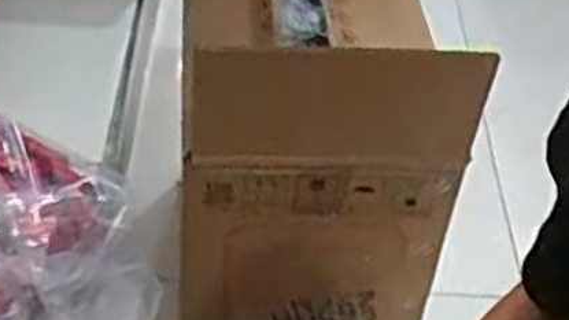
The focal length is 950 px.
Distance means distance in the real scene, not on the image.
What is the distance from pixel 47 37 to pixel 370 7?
1.523 ft

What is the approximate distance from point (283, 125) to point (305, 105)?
0.027m

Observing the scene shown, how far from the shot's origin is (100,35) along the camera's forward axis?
126.8 centimetres

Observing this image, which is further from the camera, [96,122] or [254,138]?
[96,122]

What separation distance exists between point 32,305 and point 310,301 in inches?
11.63

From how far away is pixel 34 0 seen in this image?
1237 mm

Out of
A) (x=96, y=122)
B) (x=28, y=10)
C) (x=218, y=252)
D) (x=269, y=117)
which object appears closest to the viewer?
(x=269, y=117)

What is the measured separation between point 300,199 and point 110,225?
17.0cm

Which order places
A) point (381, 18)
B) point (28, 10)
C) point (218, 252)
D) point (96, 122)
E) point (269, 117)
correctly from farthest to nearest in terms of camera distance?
point (96, 122), point (28, 10), point (381, 18), point (218, 252), point (269, 117)

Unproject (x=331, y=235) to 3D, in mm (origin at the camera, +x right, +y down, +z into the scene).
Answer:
(44, 71, 895)

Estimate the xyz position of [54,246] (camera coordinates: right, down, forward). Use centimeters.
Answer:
(-19.8, 7.4, 81.7)

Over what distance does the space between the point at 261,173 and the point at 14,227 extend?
0.698 ft

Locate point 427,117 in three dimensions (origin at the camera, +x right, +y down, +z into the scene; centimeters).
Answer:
(12.2, -3.6, 80.9)

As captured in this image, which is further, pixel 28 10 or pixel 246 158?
pixel 28 10

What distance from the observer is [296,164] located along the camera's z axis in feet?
2.682

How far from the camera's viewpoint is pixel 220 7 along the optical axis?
3.621ft

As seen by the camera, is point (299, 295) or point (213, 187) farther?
point (299, 295)

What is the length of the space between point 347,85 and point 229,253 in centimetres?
23.1

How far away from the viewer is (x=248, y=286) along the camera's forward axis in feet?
3.081

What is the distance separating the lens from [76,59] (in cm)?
130.1

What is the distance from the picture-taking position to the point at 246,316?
0.971 m

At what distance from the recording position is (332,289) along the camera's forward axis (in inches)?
37.34

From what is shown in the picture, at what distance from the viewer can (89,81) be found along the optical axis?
1.336 m
